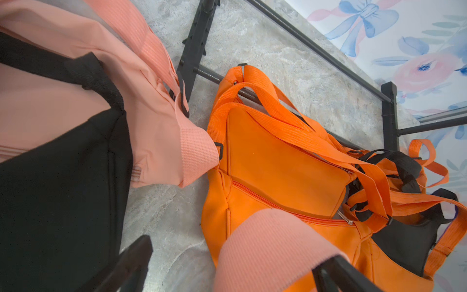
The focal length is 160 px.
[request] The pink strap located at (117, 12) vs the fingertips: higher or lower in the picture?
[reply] higher
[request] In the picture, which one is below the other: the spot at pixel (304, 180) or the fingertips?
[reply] the fingertips
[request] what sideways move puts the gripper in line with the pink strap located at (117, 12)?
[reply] left by 5.5 in
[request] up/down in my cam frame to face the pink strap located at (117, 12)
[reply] up
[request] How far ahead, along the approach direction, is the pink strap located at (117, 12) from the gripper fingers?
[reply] 7.4 in
